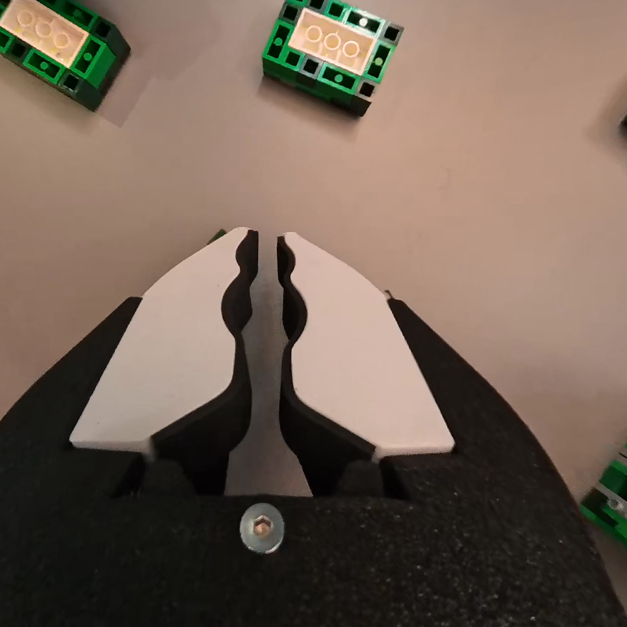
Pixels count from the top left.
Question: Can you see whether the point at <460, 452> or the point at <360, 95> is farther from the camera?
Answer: point at <360, 95>

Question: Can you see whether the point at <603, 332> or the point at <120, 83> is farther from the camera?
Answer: point at <603, 332>

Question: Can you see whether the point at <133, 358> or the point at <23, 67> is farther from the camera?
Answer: point at <23, 67>

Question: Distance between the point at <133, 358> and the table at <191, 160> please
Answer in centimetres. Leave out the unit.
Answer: 11.5

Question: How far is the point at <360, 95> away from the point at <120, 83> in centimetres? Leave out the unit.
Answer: 10.4

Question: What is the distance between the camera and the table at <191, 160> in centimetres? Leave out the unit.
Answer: 15.8

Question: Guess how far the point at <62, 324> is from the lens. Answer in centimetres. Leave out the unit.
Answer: 16.2

